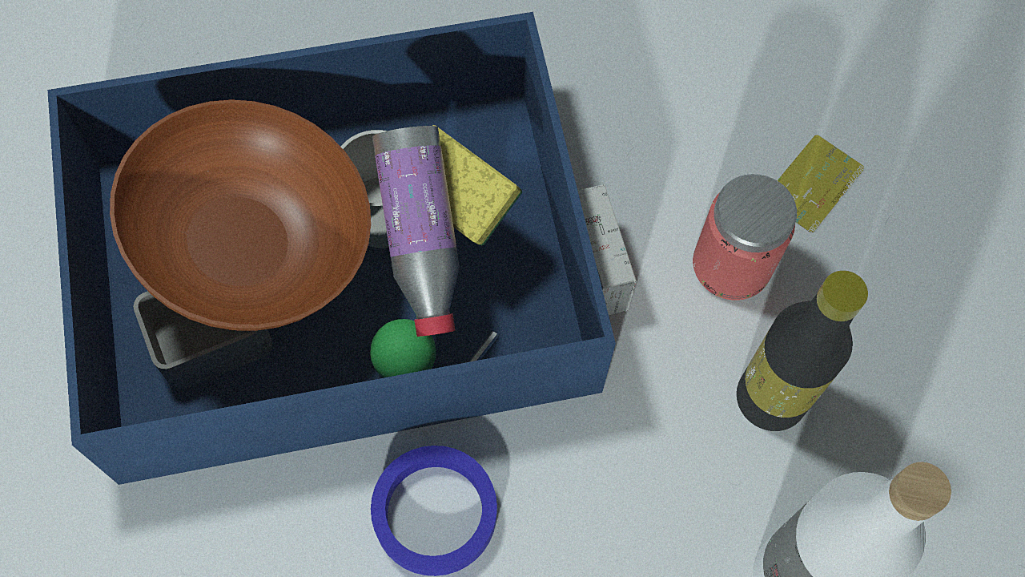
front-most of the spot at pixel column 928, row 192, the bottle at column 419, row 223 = The bottle at column 419, row 223.
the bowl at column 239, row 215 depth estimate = 99.7cm.
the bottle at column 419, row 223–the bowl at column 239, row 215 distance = 16.7cm.
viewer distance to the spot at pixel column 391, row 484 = 97.3cm.
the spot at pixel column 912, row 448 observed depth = 101.4cm.
